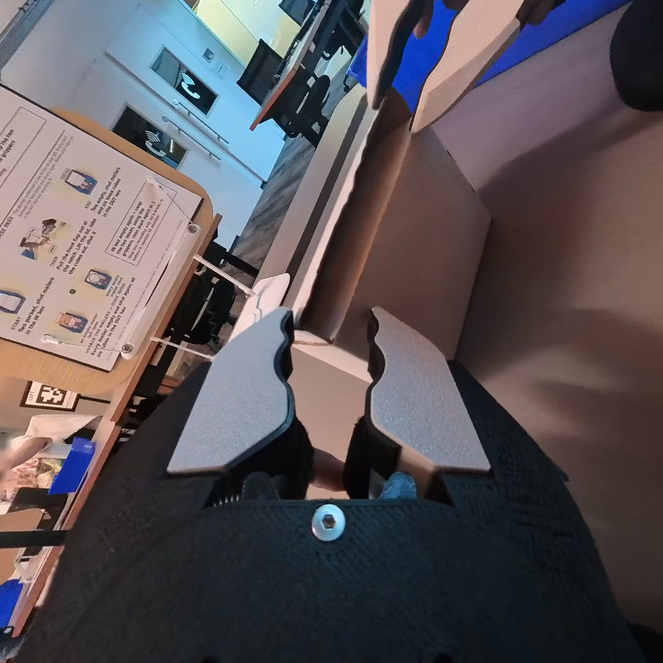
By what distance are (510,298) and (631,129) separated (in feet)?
0.408

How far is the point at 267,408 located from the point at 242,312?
0.540 metres

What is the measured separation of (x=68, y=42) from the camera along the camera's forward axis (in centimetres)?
333.4

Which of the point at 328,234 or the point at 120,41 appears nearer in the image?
the point at 328,234

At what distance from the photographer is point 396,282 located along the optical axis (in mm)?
158

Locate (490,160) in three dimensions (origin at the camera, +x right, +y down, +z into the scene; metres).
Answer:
(0.143, -0.154, 0.250)

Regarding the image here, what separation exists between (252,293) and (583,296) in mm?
485

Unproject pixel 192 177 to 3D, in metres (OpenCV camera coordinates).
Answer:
(-2.091, -2.320, 4.186)

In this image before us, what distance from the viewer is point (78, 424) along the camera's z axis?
203.6 centimetres

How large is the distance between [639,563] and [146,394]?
180.4 cm

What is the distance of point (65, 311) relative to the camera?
36.2 centimetres

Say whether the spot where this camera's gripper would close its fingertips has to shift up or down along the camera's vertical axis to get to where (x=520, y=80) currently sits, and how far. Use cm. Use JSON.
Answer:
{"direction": "up", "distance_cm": 22.8}

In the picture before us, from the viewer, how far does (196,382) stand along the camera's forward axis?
0.085 metres

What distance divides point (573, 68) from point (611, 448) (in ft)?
0.958

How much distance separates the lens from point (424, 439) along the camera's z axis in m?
0.068

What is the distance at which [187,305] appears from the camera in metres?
1.663

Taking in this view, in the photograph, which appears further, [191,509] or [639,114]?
[639,114]

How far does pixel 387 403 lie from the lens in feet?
0.253

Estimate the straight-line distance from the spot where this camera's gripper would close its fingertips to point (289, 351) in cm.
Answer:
4.7

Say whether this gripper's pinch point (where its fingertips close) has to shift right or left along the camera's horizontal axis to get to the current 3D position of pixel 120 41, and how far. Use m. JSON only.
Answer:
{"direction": "left", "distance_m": 2.756}

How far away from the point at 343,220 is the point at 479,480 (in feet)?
0.493

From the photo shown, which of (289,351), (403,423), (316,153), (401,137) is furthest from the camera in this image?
(316,153)

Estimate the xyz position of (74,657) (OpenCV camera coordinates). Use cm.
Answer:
(-3.4, 4.3, 3.6)

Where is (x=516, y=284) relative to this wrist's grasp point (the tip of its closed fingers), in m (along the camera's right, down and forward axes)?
(0.125, -0.022, 0.044)

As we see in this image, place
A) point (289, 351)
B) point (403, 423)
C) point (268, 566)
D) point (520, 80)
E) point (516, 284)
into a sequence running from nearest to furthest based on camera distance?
point (268, 566) < point (403, 423) < point (289, 351) < point (516, 284) < point (520, 80)

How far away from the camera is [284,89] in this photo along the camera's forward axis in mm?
2056

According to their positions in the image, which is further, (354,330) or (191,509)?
(354,330)
